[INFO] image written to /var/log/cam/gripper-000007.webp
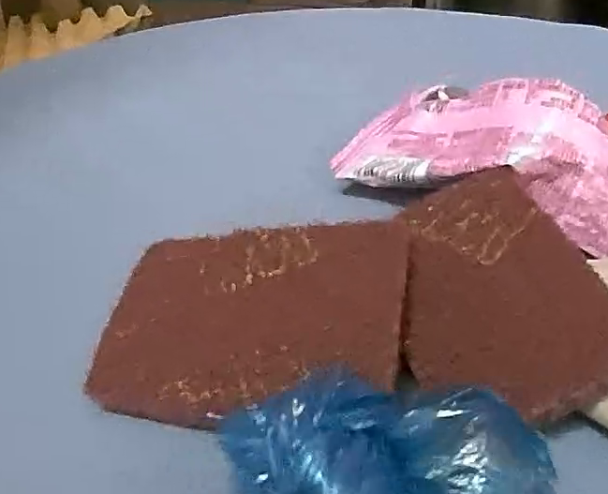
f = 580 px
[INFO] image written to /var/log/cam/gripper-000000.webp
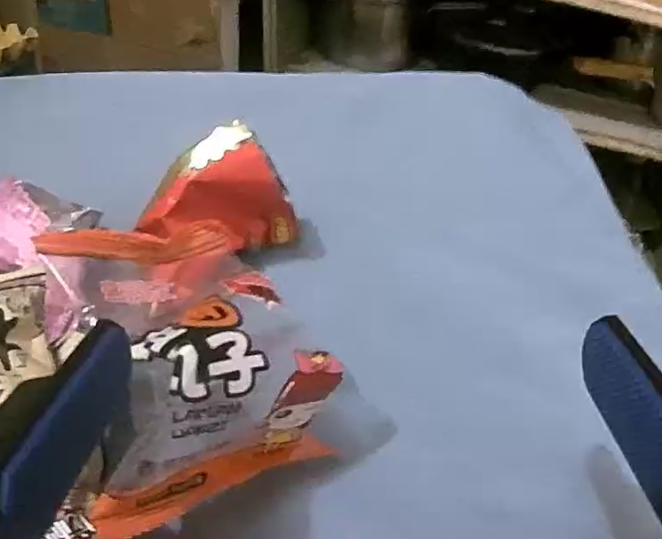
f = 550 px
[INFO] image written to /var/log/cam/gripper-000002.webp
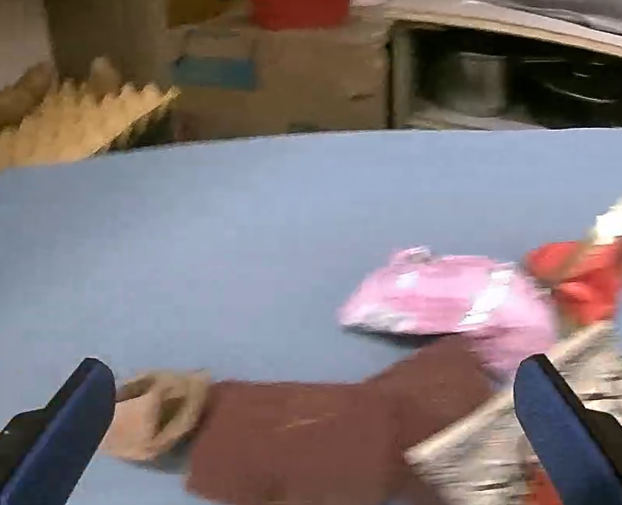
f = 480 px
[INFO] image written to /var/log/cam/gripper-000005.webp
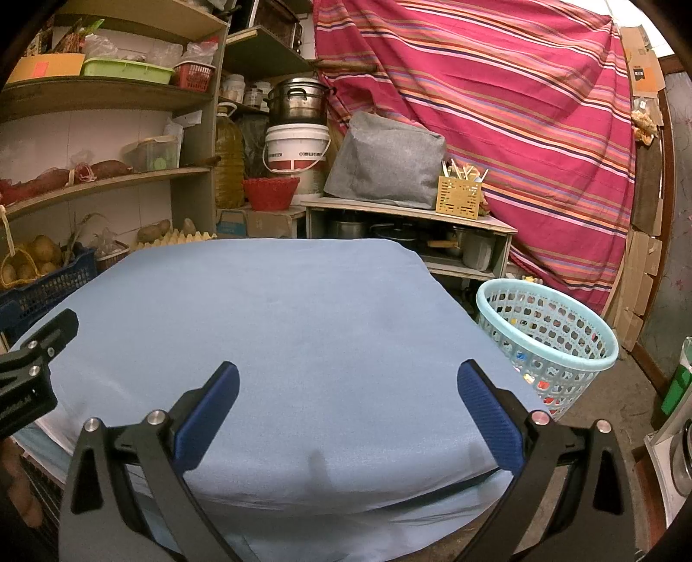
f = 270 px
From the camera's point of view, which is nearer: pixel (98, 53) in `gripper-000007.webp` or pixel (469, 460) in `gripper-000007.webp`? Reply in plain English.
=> For pixel (98, 53) in `gripper-000007.webp` versus pixel (469, 460) in `gripper-000007.webp`, closer to the camera is pixel (469, 460) in `gripper-000007.webp`.
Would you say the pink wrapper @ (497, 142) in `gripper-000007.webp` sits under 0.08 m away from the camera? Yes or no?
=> No.
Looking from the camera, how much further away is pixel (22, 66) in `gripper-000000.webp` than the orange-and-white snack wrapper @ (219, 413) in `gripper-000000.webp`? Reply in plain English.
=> Taking the orange-and-white snack wrapper @ (219, 413) in `gripper-000000.webp` as the reference, pixel (22, 66) in `gripper-000000.webp` is farther away by 0.560 m.
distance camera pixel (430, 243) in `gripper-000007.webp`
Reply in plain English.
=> The camera is separated from pixel (430, 243) in `gripper-000007.webp` by 0.165 m.
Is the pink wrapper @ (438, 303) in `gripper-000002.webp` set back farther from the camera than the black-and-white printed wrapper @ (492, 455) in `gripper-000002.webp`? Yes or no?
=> Yes.
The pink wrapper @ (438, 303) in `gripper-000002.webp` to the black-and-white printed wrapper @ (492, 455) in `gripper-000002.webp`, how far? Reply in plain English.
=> The direct distance between the pink wrapper @ (438, 303) in `gripper-000002.webp` and the black-and-white printed wrapper @ (492, 455) in `gripper-000002.webp` works out to 0.092 m.
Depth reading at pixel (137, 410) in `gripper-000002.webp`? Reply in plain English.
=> The camera sees pixel (137, 410) in `gripper-000002.webp` at a depth of 0.182 m.
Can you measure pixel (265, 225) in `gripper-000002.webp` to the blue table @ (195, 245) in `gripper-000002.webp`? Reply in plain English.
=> Measured in 3D, the distance from pixel (265, 225) in `gripper-000002.webp` to the blue table @ (195, 245) in `gripper-000002.webp` is 0.050 m.
